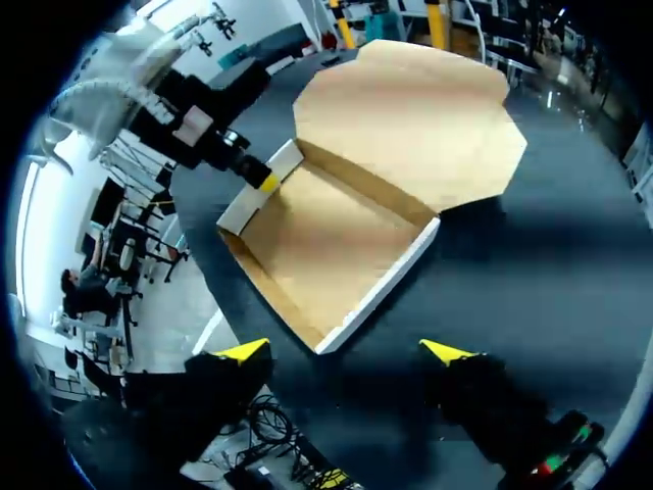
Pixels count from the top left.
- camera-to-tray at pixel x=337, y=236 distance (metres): 0.22
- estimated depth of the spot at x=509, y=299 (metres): 0.15
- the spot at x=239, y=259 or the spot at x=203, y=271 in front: spot at x=239, y=259
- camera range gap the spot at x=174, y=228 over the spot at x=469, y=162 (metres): 1.09
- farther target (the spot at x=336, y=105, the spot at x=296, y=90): spot at x=296, y=90
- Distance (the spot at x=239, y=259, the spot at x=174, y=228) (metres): 1.53
